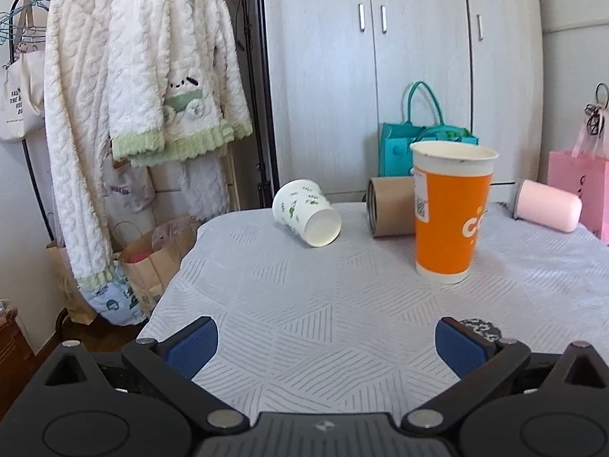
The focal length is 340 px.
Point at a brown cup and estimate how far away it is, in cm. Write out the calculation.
Position in the image: (390, 207)
Endpoints: (388, 176), (391, 237)
Span in pixels = sqrt((391 - 388)**2 + (237 - 176)**2) = 61 px
Actual span ~ 7.6 cm
Depth = focal length * actual span / span in pixels = 340 * 7.6 / 61 = 42.4 cm
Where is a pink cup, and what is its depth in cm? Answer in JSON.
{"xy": [547, 205], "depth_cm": 42.5}
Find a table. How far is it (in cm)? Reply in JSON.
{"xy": [342, 287], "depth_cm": 33.9}
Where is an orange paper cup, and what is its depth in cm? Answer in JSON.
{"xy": [451, 214], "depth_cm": 29.7}
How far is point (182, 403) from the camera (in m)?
0.063
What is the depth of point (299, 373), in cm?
23.9
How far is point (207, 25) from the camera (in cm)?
77.1
